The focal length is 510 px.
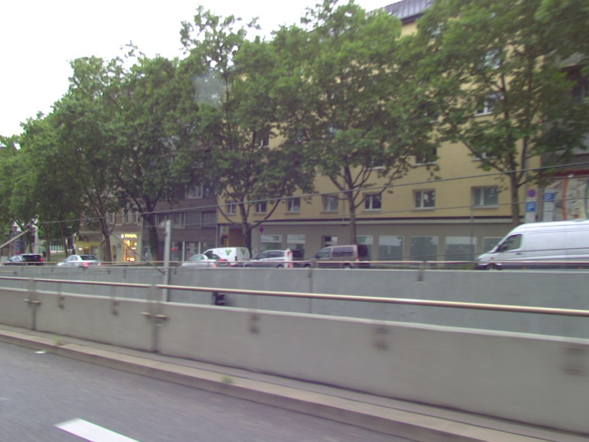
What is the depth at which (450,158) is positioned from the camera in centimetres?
3476

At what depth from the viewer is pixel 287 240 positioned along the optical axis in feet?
142

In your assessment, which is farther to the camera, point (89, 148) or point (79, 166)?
point (79, 166)

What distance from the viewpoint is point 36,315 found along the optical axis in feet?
28.4

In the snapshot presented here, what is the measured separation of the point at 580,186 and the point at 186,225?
1378 inches

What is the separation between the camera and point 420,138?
26.8 metres

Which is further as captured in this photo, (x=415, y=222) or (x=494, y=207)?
(x=415, y=222)

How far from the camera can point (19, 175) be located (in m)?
52.6

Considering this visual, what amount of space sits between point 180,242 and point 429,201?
26916mm

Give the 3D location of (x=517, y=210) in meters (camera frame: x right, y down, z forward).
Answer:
(13.33, -0.59, 31.95)

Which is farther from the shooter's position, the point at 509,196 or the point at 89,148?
the point at 89,148

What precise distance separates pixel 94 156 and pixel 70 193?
10280 millimetres

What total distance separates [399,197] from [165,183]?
17113 mm

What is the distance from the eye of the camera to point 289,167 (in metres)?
30.8

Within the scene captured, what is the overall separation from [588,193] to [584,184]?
1.89 ft

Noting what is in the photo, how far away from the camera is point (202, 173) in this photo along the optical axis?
3782 cm

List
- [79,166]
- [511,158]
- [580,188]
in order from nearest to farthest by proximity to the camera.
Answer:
[511,158], [580,188], [79,166]

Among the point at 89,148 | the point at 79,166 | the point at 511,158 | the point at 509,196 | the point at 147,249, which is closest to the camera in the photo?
the point at 511,158

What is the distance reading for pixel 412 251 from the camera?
1428 inches

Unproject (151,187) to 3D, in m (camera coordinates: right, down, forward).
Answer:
(-11.20, -2.58, 38.85)

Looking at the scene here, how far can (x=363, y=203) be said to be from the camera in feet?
108

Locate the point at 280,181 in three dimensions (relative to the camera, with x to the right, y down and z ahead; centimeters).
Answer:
(-89, -232, 3105)

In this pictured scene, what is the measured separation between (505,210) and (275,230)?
18600 mm
